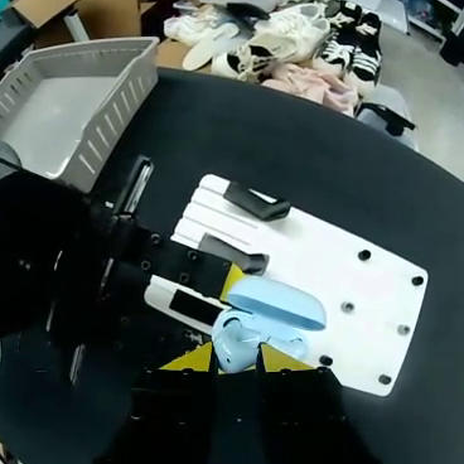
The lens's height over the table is 0.279 meters.
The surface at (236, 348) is 0.156 meters above the table.
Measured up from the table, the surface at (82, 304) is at 0.157 meters.
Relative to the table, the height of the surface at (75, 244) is 0.164 meters.
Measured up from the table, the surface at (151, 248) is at 0.155 meters.
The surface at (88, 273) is 0.159 meters above the table.
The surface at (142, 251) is 0.156 meters above the table.
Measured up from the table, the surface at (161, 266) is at 0.153 meters.
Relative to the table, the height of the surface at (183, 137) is 0.000 meters.
